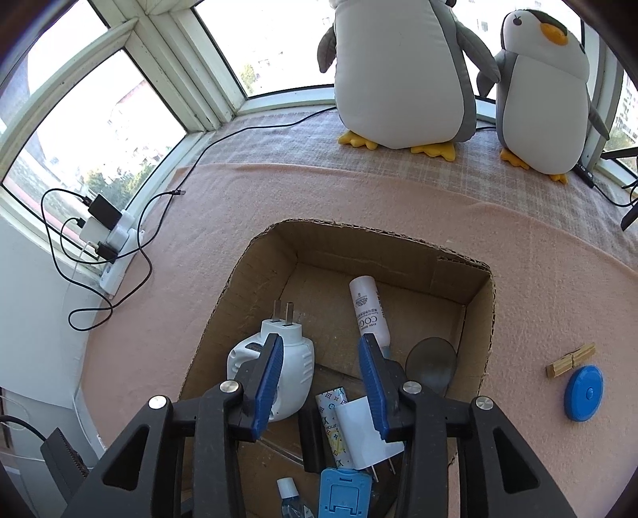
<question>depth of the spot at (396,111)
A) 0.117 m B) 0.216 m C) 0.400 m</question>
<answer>B</answer>
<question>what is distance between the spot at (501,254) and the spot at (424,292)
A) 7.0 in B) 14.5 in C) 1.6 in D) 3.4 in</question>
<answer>D</answer>
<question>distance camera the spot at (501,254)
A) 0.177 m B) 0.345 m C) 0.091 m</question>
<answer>A</answer>
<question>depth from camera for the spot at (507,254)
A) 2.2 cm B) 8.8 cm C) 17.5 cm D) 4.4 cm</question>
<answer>C</answer>
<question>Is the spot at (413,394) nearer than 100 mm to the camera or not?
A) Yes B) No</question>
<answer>A</answer>
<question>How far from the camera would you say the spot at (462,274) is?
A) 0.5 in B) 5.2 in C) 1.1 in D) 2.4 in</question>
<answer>B</answer>
